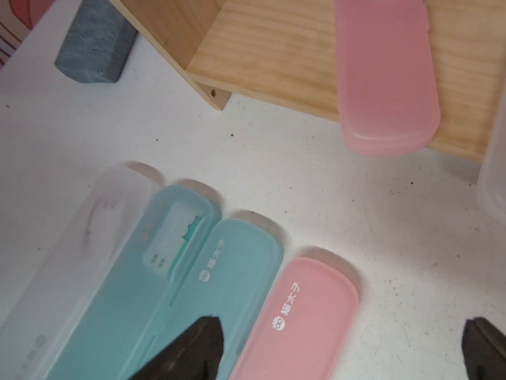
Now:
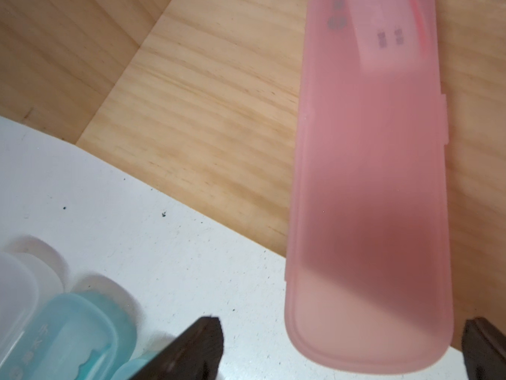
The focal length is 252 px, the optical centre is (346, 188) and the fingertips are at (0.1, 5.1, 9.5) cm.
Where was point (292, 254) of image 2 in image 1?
[341, 95]
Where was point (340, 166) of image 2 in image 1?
[365, 48]
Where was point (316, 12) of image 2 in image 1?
out of view
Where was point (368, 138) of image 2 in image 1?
[380, 32]
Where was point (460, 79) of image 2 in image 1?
[435, 1]
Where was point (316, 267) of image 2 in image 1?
[357, 100]
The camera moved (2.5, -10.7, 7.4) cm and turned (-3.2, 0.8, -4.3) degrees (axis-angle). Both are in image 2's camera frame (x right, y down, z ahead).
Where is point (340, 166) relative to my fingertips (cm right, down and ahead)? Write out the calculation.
Same point in image 1: (365, 48)
Lens distortion: small, but non-square pixels can throw off triangulation
Depth by eye ≈ 12.8 cm
Right of the camera = (x - centre x) · depth / focal length = (340 - 346) · 12.8 / 252 = -0.3 cm
Down from the camera = (y - centre y) · depth / focal length = (166 - 188) · 12.8 / 252 = -1.1 cm
Offset = (right, down, depth) - fingertips = (-0.3, -1.1, 12.8) - (0.1, 5.1, 9.5) = (-0.4, -6.2, 3.3) cm
Would closing now pinch that exact spot? no
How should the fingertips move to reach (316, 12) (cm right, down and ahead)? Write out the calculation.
Same point in image 1: out of view, so can't triangulate
Depth by eye ≈ 15.3 cm
Right of the camera ≈ -1.8 cm
Down from the camera ≈ -10.0 cm
Offset = (right, down, depth) - fingertips = (-1.8, -10.0, 15.3) - (0.1, 5.1, 9.5) = (-1.9, -15.1, 5.8) cm
Would closing now pinch that exact spot? no
